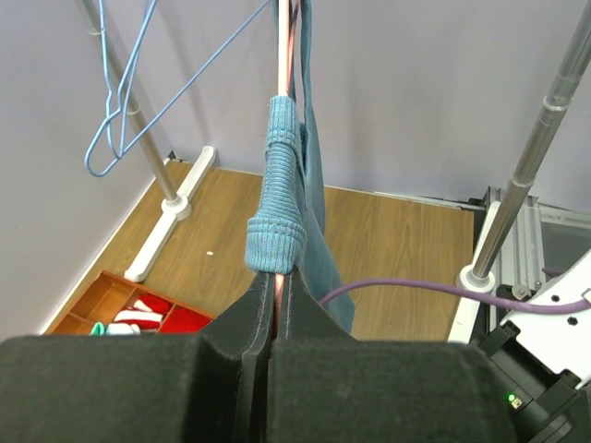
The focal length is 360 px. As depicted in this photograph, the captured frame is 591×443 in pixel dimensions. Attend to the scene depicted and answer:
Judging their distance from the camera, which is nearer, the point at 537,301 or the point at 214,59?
the point at 537,301

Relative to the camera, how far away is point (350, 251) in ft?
2.259

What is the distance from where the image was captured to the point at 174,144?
905mm

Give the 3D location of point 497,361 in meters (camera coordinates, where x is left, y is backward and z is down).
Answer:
(-0.154, -0.277, 0.105)

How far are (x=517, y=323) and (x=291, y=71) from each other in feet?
0.832

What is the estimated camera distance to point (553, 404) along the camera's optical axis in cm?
25.2

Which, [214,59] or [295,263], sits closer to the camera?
[295,263]

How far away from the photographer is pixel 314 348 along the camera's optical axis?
0.108ft

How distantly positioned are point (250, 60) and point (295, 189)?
599mm

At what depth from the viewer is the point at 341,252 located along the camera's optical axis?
2.259 ft

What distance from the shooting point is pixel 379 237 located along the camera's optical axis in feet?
2.304

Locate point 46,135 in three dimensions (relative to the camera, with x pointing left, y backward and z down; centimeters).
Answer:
(41.4, -58.8, -14.9)

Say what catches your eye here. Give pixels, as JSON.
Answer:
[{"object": "hanger", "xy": [282, 47]}]

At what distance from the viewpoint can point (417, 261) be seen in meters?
0.663

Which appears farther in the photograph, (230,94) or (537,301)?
(230,94)

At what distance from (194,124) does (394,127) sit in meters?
0.448

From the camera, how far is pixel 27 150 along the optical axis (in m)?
0.563

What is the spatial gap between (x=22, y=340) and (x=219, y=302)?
0.635 meters
